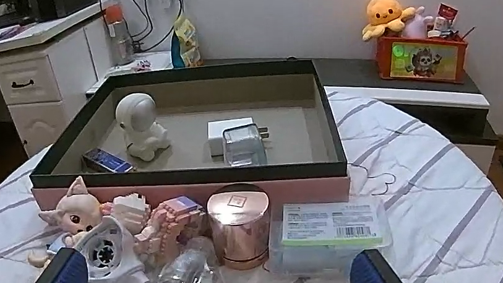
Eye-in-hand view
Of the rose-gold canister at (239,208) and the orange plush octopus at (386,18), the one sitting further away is the orange plush octopus.
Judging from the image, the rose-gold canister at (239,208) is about 6.6 cm long.
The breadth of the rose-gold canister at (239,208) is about 4.2 cm.
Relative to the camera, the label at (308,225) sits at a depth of 26.7 cm.
